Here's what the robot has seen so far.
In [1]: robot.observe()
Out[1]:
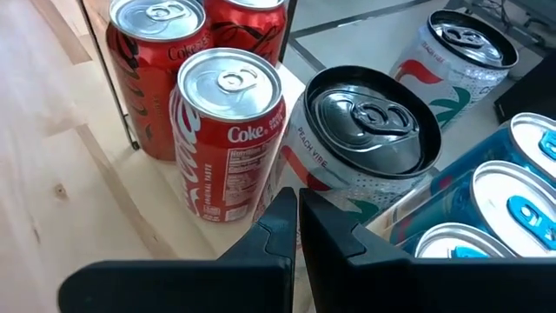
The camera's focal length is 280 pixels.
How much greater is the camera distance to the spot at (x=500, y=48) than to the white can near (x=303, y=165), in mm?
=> Around 50 millimetres
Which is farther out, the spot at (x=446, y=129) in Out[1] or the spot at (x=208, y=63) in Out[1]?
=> The spot at (x=446, y=129) in Out[1]
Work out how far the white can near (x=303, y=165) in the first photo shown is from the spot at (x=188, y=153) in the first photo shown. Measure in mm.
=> Around 71 millimetres
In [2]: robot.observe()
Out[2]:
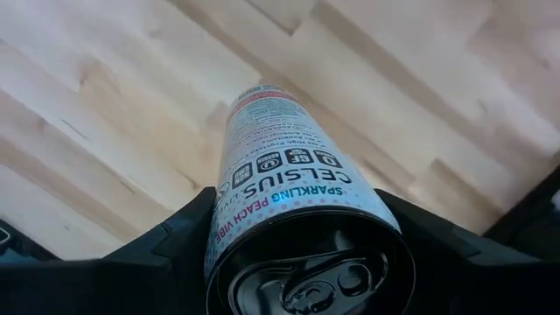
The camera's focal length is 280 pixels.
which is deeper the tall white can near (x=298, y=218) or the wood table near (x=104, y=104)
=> The wood table
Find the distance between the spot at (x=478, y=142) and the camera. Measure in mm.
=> Around 274 millimetres
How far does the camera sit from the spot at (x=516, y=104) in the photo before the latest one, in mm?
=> Around 1796 millimetres
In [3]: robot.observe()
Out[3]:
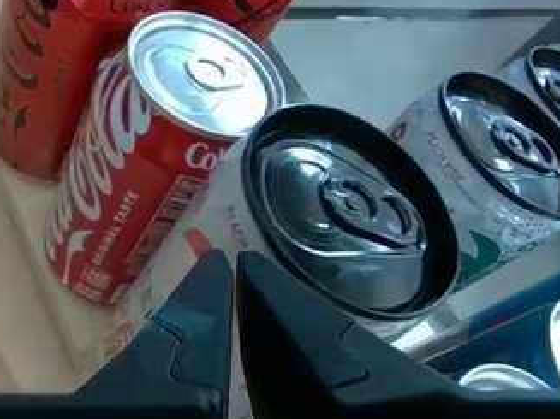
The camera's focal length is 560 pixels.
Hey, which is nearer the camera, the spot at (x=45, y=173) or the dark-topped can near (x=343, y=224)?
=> The dark-topped can near (x=343, y=224)
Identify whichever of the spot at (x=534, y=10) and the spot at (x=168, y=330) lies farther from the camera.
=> The spot at (x=534, y=10)
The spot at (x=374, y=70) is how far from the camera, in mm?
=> Around 2246 millimetres
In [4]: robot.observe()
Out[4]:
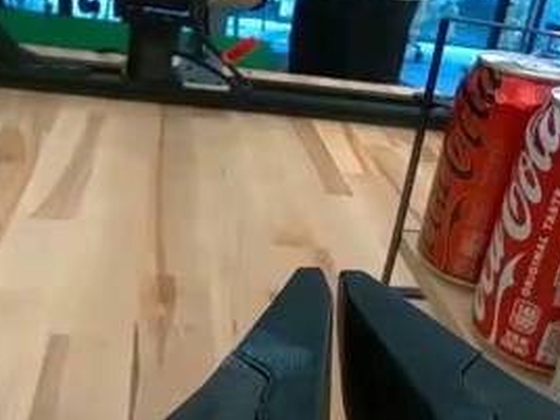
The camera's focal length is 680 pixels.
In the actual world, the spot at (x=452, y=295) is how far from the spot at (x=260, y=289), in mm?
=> Around 112 millimetres
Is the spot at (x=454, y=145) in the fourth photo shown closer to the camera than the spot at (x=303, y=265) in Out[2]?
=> No
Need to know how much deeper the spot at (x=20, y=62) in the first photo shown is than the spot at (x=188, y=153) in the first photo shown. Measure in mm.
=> Around 185 millimetres
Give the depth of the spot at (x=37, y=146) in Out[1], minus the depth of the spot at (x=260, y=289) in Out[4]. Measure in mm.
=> -124 millimetres
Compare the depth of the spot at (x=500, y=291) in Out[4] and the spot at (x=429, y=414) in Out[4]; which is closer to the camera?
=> The spot at (x=429, y=414) in Out[4]
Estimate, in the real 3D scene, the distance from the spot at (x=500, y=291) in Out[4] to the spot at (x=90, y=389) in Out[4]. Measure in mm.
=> Around 193 millimetres
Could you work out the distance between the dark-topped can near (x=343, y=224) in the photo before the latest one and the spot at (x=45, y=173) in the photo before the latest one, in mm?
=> Around 171 millimetres
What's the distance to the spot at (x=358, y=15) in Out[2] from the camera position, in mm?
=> Around 256 millimetres
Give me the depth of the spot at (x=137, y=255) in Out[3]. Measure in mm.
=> Around 204 millimetres
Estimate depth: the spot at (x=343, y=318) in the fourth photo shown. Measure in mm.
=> Around 94 millimetres
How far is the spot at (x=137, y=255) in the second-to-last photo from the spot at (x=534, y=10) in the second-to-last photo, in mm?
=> Around 3737 millimetres
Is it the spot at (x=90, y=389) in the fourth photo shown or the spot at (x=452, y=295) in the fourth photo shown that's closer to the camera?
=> The spot at (x=90, y=389) in the fourth photo shown
